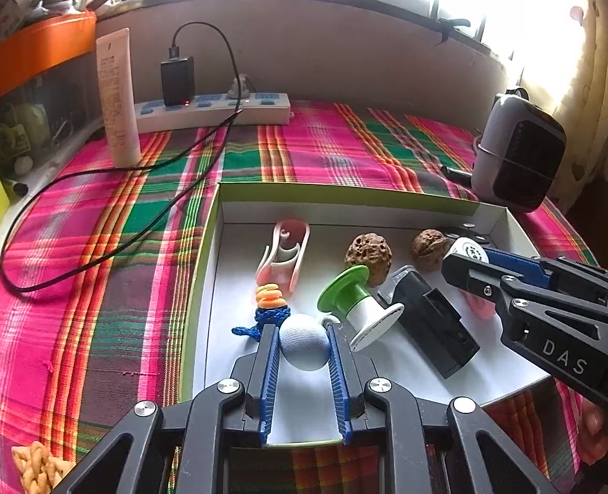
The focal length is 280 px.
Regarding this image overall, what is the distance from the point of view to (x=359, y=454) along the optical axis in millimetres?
99

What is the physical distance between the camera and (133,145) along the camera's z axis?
9.11 inches

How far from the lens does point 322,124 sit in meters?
0.35

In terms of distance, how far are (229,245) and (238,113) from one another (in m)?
0.20

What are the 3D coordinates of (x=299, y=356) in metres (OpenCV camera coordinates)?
(-0.002, 0.044, 0.105)

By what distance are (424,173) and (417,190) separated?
3.6 cm

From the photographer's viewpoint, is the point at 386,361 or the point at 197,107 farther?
the point at 197,107

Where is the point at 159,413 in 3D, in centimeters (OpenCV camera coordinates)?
(-4.2, 4.7, 6.1)

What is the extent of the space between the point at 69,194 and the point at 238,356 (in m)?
0.25

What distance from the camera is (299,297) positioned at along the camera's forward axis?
6.13 inches

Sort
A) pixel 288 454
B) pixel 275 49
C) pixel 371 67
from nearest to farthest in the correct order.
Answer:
pixel 288 454, pixel 275 49, pixel 371 67

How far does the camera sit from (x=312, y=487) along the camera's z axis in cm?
8.6

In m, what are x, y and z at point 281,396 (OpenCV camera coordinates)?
(-0.011, 0.070, 0.117)

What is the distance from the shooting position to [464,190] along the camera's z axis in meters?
0.27

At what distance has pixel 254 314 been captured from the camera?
0.14 m

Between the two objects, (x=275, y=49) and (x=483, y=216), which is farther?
(x=275, y=49)

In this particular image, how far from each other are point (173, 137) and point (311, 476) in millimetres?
351

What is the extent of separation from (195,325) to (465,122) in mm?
695

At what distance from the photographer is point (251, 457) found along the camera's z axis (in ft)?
0.31

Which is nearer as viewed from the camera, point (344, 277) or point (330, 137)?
point (344, 277)

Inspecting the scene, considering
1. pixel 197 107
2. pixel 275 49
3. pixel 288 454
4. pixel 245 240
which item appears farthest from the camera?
pixel 275 49

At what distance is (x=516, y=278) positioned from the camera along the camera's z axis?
0.341 feet

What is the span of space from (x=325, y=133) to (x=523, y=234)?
9.98 inches
